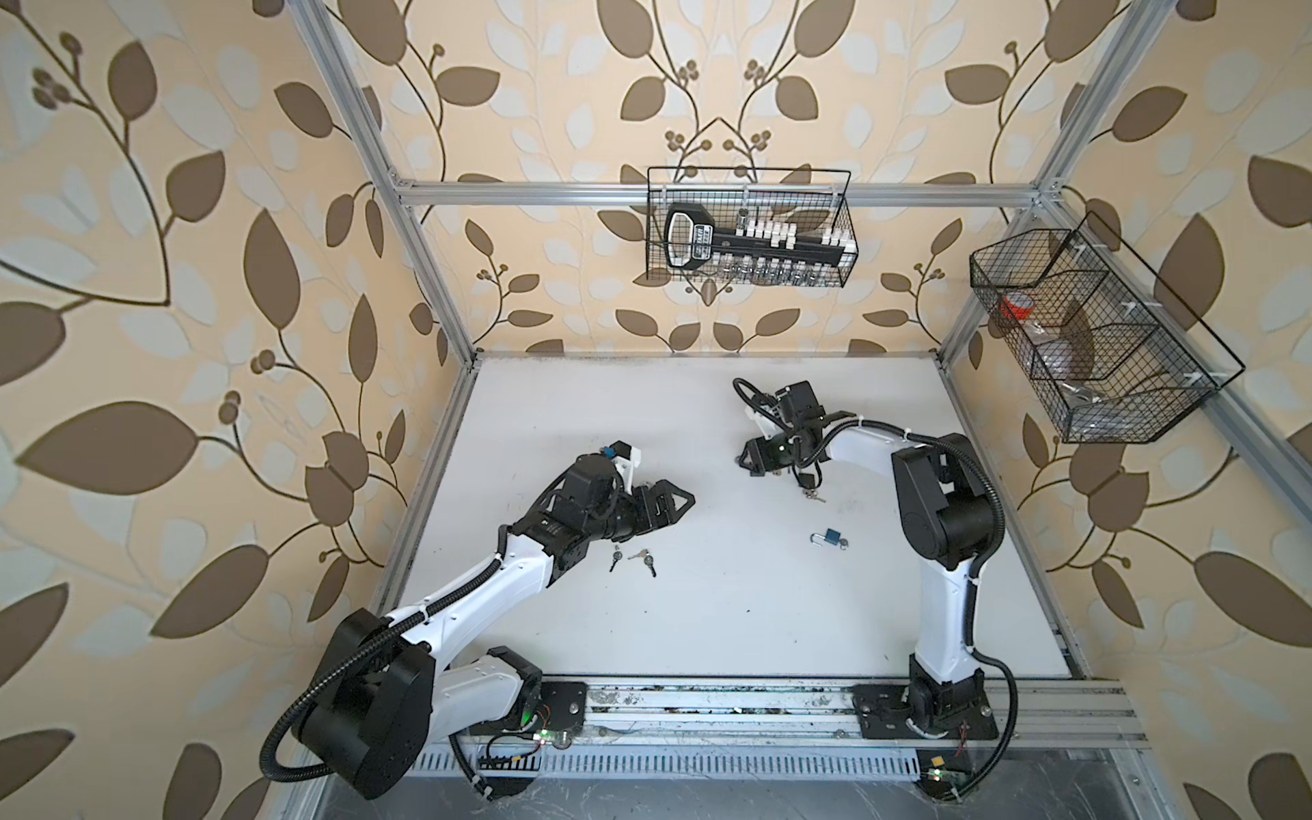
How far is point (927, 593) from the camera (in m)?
0.617
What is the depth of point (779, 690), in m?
0.781
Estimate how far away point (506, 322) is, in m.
1.205
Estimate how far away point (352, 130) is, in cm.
84.1
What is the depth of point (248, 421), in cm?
64.7
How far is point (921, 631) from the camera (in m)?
0.654
